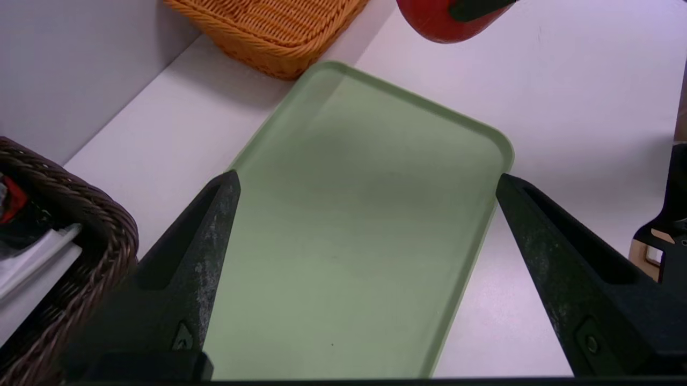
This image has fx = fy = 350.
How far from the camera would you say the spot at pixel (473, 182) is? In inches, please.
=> 15.0 in
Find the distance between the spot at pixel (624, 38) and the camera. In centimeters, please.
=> 48.3 cm
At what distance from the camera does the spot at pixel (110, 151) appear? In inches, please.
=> 15.3 in
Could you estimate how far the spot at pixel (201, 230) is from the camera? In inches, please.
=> 3.5 in
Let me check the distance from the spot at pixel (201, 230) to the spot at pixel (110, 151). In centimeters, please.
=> 38.1 cm
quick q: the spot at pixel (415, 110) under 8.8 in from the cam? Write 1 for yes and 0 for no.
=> 0
